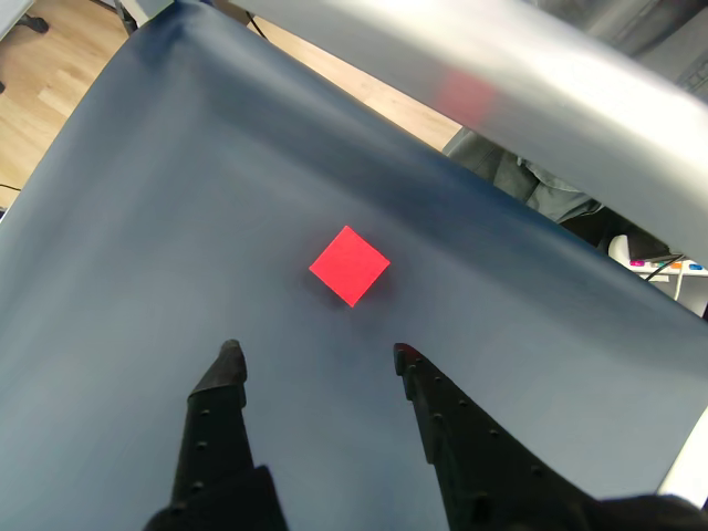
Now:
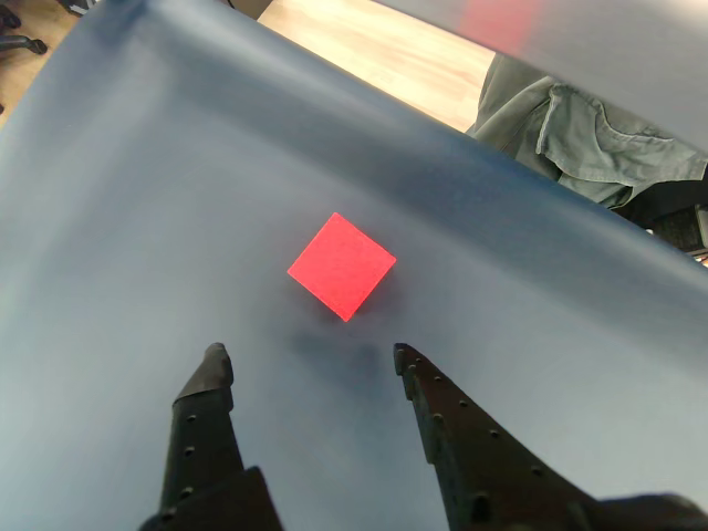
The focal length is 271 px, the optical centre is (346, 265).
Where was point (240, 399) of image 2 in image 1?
hidden
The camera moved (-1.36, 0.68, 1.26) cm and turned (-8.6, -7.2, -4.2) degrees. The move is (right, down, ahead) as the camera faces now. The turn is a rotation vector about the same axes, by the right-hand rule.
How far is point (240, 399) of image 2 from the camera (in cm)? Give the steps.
In image 1: hidden, so can't triangulate
Estimated depth ~ 14.9 cm
